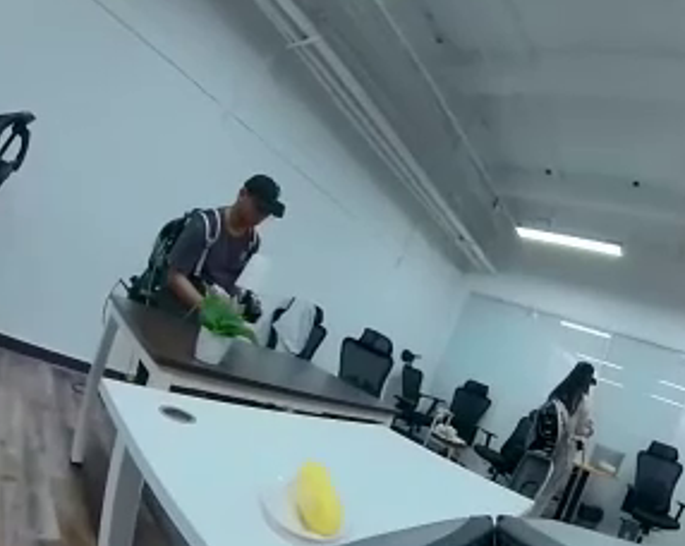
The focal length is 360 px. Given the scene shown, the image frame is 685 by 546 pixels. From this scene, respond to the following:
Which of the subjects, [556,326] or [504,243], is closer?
[556,326]

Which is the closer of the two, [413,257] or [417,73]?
[417,73]

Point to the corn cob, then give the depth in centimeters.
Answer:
(312, 499), 42.6 centimeters

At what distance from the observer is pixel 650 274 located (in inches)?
134.00

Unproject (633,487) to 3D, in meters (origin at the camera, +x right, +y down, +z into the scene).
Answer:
(2.593, 2.020, 2.235)

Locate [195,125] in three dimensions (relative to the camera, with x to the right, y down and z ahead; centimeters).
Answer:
(-118.0, -113.6, 294.8)

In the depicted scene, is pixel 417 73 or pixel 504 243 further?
pixel 504 243

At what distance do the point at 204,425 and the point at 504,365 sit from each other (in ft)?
14.22

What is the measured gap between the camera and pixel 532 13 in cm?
246.9

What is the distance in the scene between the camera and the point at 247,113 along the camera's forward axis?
10.528ft

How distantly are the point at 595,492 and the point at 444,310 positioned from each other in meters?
3.37

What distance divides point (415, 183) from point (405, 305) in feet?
5.48

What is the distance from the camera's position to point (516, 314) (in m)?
4.43

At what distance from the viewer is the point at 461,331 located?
4903 millimetres

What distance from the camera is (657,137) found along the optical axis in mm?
2485

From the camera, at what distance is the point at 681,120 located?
2177 mm

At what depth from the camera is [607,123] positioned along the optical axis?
9.179 feet

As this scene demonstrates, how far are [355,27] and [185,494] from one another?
3803mm
